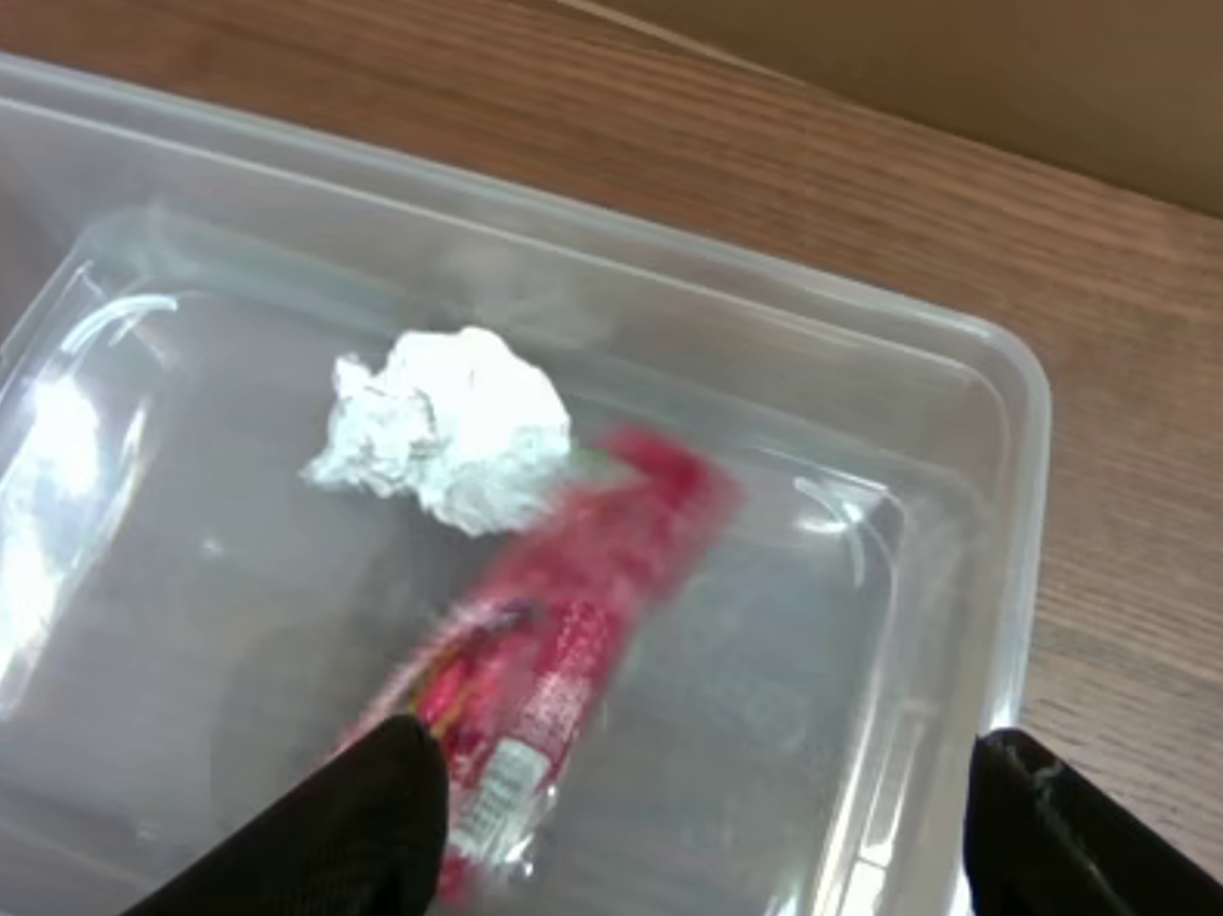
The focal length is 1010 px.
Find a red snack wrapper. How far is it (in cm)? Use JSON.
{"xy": [503, 679], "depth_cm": 28.5}
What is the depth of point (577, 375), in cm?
33.1
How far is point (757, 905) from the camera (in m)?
0.282
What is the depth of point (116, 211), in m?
0.314
